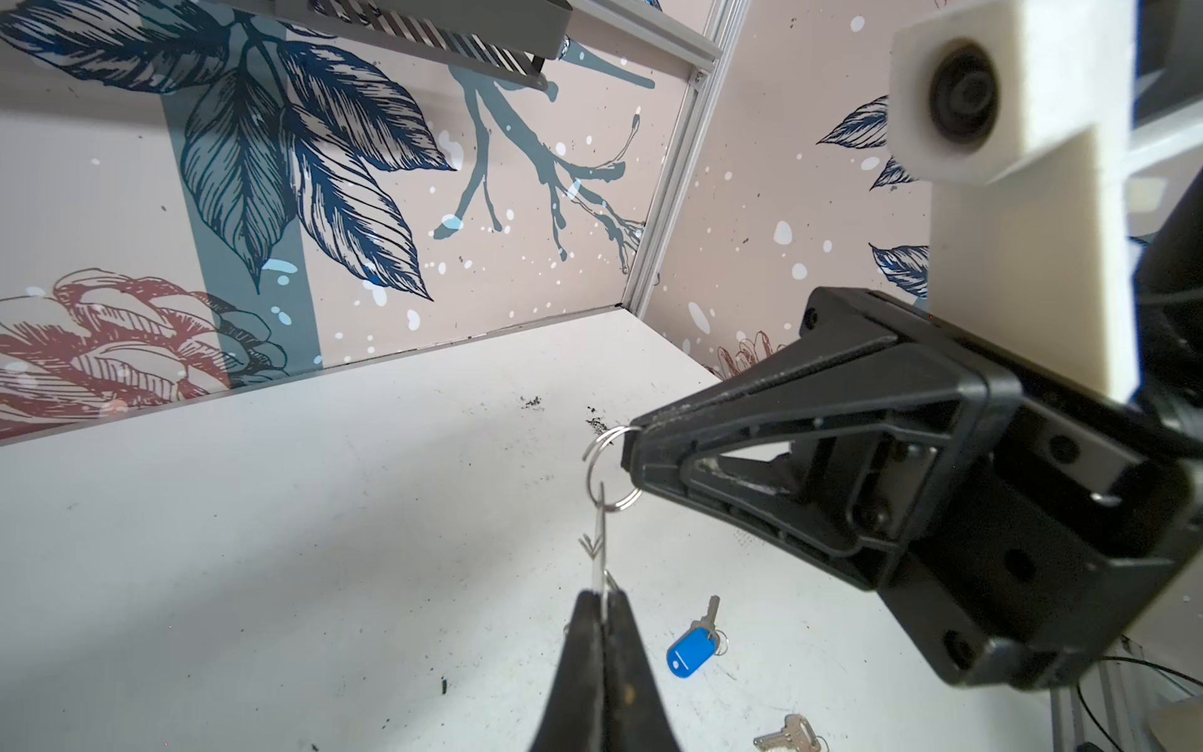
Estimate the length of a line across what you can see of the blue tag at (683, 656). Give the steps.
Real size ≈ 4.3 cm
Edges: (670, 669), (709, 634)
Size in pixels = √((709 - 670)² + (669 - 634)²) = 52 px
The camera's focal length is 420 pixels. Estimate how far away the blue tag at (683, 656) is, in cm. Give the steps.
Distance from the camera = focal length × real size / size in pixels = 420 × 4.3 / 52 = 34.7 cm
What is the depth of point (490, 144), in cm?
53.3
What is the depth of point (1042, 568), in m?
0.09
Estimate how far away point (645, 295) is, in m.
0.88
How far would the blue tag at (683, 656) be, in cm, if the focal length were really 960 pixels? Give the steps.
Distance from the camera = focal length × real size / size in pixels = 960 × 4.3 / 52 = 79.4 cm
